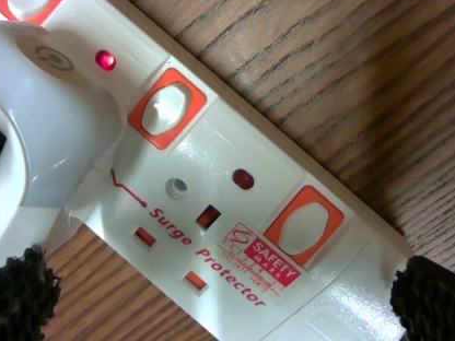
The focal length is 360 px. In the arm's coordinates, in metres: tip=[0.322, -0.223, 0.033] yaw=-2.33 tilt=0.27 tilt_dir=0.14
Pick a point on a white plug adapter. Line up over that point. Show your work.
White plug adapter: at (6, 82)
Going straight down, the gripper lands at: (242, 243)
Gap right in the picture ~ -0.048 m
Gap up in the picture ~ 0.051 m
Picture right, in the arm's axes = (cos(yaw), sin(yaw)) = (cos(-2.33), sin(-2.33)) = (-0.688, -0.725)
Picture up, in the arm's axes = (-sin(yaw), cos(yaw)) = (0.725, -0.688)
Move = gap right * picture right + gap up * picture up = -0.048 * (-0.688, -0.725) + 0.051 * (0.725, -0.688) = (0.070, 0.000) m
Target = tip + move = (0.322, -0.223) + (0.070, 0.000) = (0.392, -0.223) m
Distance to move = sqrt(0.070**2 + 0.000**2) = 0.070 m
Lined up before the move (within 0.02 m)? 0.070 >= 0.02, so no
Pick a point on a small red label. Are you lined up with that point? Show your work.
Small red label: at (263, 254)
Going straight down, the gripper lands at: (242, 243)
Gap right in the picture ~ 0.007 m
Gap up in the picture ~ -0.003 m
Picture right, in the arm's axes = (cos(yaw), sin(yaw)) = (cos(-2.33), sin(-2.33)) = (-0.688, -0.725)
Picture up, in the arm's axes = (-sin(yaw), cos(yaw)) = (0.725, -0.688)
Move = gap right * picture right + gap up * picture up = 0.007 * (-0.688, -0.725) + (-0.003) * (0.725, -0.688) = (-0.007, -0.003) m
Target = tip + move = (0.322, -0.223) + (-0.007, -0.003) = (0.315, -0.226) m
Distance to move = sqrt((-0.007)**2 + (-0.003)**2) = 0.008 m
Lined up (within 0.02 m)? 0.008 < 0.02, so yes
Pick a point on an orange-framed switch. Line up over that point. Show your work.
Orange-framed switch: at (173, 101)
Going straight down, the gripper lands at: (242, 243)
Gap right in the picture ~ -0.022 m
Gap up in the picture ~ 0.042 m
Picture right, in the arm's axes = (cos(yaw), sin(yaw)) = (cos(-2.33), sin(-2.33)) = (-0.688, -0.725)
Picture up, in the arm's axes = (-sin(yaw), cos(yaw)) = (0.725, -0.688)
Move = gap right * picture right + gap up * picture up = -0.022 * (-0.688, -0.725) + 0.042 * (0.725, -0.688) = (0.046, -0.013) m
Target = tip + move = (0.322, -0.223) + (0.046, -0.013) = (0.368, -0.236) m
Distance to move = sqrt(0.046**2 + (-0.013)**2) = 0.048 m
Lined up before the move (within 0.02 m)? 0.048 >= 0.02, so no
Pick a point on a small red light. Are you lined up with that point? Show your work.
Small red light: at (105, 58)
Going straight down, the gripper lands at: (242, 243)
Gap right in the picture ~ -0.043 m
Gap up in the picture ~ 0.056 m
Picture right, in the arm's axes = (cos(yaw), sin(yaw)) = (cos(-2.33), sin(-2.33)) = (-0.688, -0.725)
Picture up, in the arm's axes = (-sin(yaw), cos(yaw)) = (0.725, -0.688)
Move = gap right * picture right + gap up * picture up = -0.043 * (-0.688, -0.725) + 0.056 * (0.725, -0.688) = (0.070, -0.007) m
Target = tip + move = (0.322, -0.223) + (0.070, -0.007) = (0.392, -0.230) m
Distance to move = sqrt(0.070**2 + (-0.007)**2) = 0.070 m
Lined up (within 0.02 m)? 0.070 >= 0.02, so no
